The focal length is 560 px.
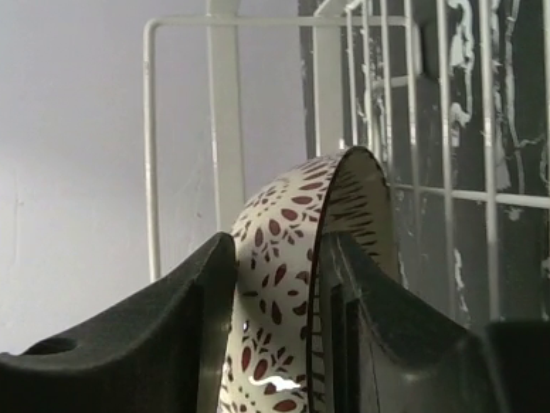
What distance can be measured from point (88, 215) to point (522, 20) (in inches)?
21.38

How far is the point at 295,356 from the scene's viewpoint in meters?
0.134

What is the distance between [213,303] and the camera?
4.37 inches

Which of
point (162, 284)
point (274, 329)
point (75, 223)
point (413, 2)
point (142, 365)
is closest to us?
point (142, 365)

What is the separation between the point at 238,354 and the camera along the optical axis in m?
0.145

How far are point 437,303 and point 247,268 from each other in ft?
0.558

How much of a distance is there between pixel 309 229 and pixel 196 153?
0.513 meters

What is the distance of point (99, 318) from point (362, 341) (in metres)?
0.041

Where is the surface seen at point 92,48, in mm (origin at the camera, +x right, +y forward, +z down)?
(-200, 616, -173)

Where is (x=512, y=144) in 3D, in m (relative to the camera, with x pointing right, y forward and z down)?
(0.090, 0.205, -0.024)

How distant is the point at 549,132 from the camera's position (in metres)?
0.181

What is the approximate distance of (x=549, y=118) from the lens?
0.592 ft

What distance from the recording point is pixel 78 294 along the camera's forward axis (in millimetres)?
651

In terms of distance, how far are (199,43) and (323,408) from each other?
1.801ft

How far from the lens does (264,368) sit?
0.458 ft

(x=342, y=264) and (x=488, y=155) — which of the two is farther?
(x=488, y=155)

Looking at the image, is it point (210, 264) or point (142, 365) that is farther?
point (210, 264)

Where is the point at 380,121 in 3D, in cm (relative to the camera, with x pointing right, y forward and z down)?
(6.9, 36.0, -5.6)

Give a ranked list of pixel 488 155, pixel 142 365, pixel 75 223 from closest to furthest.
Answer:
pixel 142 365 → pixel 488 155 → pixel 75 223

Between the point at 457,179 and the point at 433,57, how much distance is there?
0.212ft

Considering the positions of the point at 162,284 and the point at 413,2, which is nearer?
the point at 162,284

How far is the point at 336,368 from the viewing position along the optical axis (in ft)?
0.362

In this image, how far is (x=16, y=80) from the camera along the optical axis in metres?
0.613
